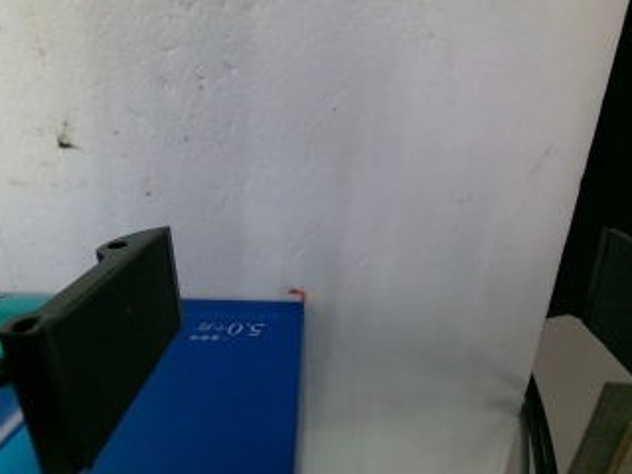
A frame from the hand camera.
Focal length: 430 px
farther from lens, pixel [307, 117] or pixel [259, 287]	pixel [259, 287]
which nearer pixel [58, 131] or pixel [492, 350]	pixel [58, 131]
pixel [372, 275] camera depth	23.2cm
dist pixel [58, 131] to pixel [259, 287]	12.1cm
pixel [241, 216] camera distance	22.1cm
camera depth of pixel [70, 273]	23.3cm
